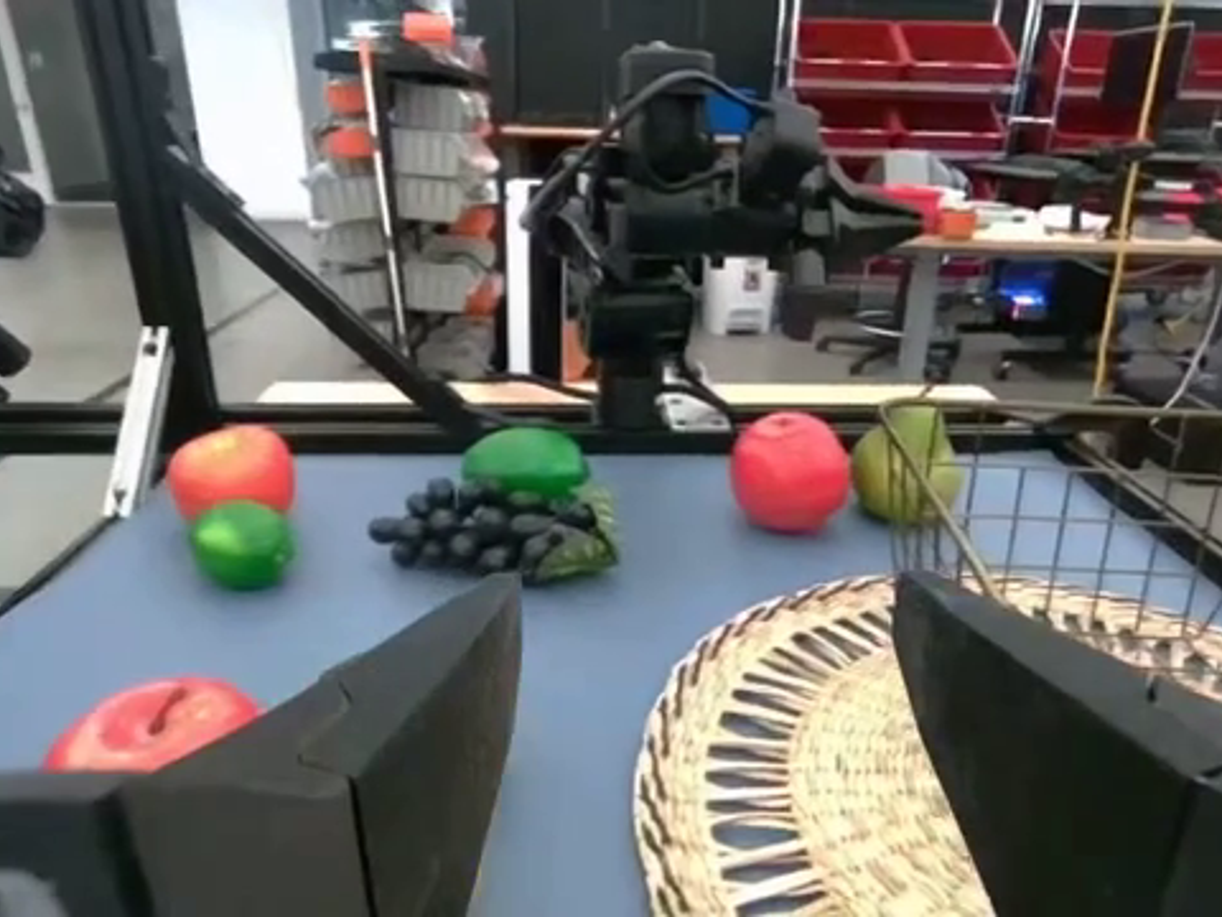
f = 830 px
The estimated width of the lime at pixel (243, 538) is 0.055 m.
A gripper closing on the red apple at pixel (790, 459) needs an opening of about 0.075 m.
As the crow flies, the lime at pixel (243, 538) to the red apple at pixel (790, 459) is 0.330 m.
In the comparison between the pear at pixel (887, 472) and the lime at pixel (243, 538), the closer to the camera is the lime.
